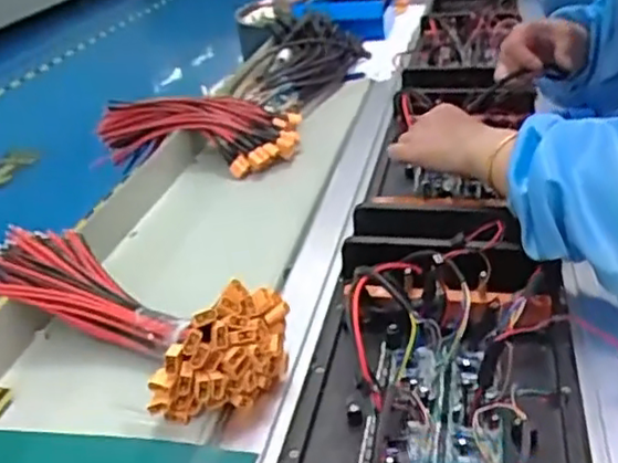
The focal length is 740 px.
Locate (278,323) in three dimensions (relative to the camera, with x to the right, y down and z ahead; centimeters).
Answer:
(-2.2, 6.6, 53.6)

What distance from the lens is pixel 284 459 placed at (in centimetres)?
48.8

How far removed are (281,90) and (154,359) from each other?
1.761 ft

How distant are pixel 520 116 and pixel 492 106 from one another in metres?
0.06

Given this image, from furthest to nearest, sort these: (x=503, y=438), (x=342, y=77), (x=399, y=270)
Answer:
(x=342, y=77) > (x=399, y=270) > (x=503, y=438)

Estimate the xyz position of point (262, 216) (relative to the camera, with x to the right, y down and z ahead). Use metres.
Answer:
(-0.055, -0.018, 0.881)

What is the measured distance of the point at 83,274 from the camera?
23.52 inches

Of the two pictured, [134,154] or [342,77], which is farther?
[342,77]

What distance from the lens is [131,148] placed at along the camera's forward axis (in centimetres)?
93.2

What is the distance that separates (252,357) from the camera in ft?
1.68

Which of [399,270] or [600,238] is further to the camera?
[399,270]

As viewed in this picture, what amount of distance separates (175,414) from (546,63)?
552mm

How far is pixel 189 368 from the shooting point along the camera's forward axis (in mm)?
493

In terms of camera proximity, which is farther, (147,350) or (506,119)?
(506,119)

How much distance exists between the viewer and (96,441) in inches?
19.83

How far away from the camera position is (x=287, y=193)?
897 millimetres

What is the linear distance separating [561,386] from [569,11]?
0.57 metres

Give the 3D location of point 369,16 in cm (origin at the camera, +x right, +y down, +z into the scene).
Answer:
(11.2, -39.8, 137.7)

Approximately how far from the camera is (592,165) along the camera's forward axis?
56.3cm

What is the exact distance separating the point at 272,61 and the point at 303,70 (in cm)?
7.2

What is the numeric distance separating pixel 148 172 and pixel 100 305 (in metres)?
0.28

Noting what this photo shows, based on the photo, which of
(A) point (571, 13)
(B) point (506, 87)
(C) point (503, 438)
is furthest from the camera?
(A) point (571, 13)

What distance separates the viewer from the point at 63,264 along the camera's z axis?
1.970 ft
